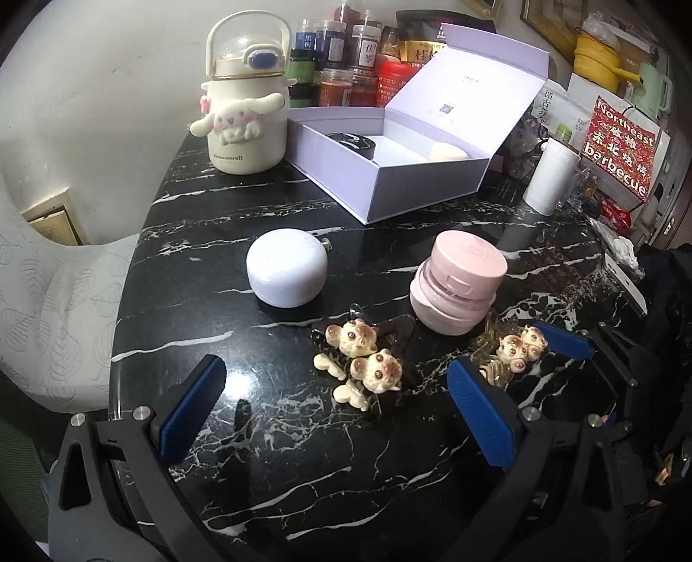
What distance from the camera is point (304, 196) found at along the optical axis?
0.869 ft

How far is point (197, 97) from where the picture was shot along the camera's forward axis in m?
0.447

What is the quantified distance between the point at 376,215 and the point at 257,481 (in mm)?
227

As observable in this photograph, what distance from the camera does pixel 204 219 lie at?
224 millimetres

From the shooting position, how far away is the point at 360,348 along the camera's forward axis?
0.112m

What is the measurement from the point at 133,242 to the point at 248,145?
22.62 inches

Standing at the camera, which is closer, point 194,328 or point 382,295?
point 194,328

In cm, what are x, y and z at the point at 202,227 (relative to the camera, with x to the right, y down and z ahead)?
(-12.2, -4.5, 21.6)

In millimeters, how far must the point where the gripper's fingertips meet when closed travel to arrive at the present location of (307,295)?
39

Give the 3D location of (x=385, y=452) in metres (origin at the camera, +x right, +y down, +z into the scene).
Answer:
(0.025, 0.091, 0.115)

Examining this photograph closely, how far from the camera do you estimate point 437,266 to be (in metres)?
0.149

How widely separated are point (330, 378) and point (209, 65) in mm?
307

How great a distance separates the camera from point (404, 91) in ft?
1.290

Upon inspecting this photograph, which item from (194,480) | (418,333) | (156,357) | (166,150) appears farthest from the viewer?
(166,150)

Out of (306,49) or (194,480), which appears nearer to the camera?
(194,480)

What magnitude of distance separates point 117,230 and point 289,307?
77.6 centimetres

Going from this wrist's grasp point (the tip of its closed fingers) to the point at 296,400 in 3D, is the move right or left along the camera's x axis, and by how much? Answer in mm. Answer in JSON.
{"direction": "left", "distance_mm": 22}

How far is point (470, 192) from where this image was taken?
1.097 ft

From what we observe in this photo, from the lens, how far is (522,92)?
10.60 inches

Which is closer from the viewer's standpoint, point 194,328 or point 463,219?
point 194,328

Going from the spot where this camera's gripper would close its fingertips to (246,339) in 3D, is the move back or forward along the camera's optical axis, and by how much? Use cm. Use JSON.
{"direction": "forward", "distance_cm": 2.1}

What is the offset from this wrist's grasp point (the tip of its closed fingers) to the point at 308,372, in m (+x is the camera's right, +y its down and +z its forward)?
(-0.016, 0.019, 0.012)

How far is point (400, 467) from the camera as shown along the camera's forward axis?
109mm

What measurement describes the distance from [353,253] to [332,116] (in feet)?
0.937

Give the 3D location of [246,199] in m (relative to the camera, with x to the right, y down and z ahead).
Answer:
(-0.093, -0.079, 0.252)

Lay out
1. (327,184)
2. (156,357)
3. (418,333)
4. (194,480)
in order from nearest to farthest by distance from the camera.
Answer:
(194,480)
(156,357)
(418,333)
(327,184)

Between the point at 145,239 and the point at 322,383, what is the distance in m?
0.202
